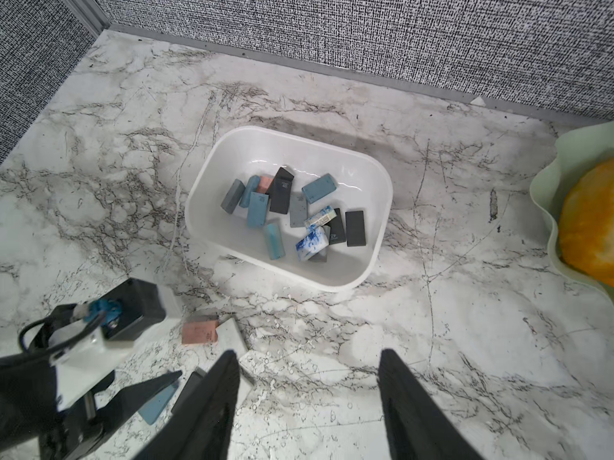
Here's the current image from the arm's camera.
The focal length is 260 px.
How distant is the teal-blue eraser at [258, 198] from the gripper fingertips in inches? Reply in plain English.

The gap is 11.7 inches.

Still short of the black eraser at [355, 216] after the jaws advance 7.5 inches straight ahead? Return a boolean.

true

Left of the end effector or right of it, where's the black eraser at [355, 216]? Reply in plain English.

Looks like right.

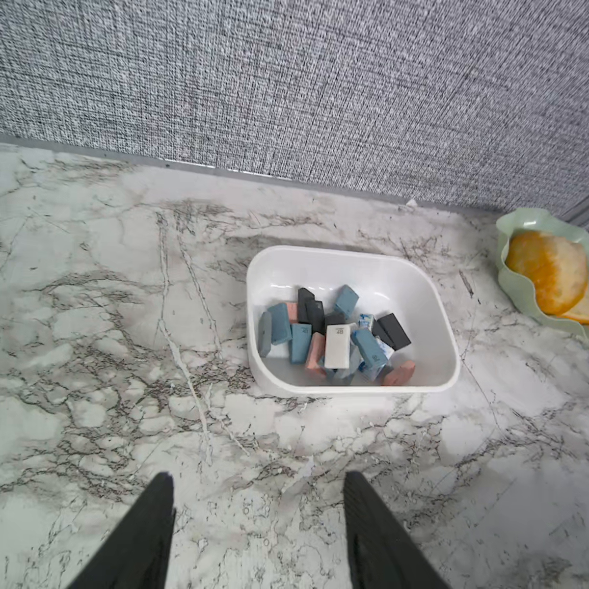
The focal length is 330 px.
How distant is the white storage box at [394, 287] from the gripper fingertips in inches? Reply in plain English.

The gap is 15.6 inches.

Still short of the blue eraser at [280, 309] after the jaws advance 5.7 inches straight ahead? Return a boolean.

true

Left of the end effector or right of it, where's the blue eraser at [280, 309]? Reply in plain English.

Looks like right.

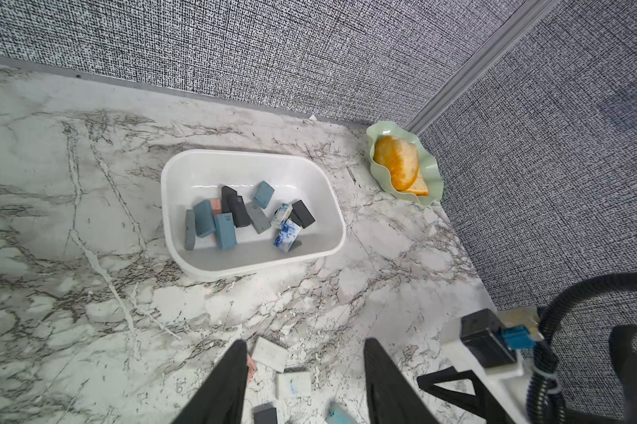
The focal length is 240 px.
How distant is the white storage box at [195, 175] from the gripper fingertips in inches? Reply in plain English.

The gap is 11.8 inches.

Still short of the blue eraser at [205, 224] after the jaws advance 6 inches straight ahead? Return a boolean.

true

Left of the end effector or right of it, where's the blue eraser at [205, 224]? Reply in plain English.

Looks like left.

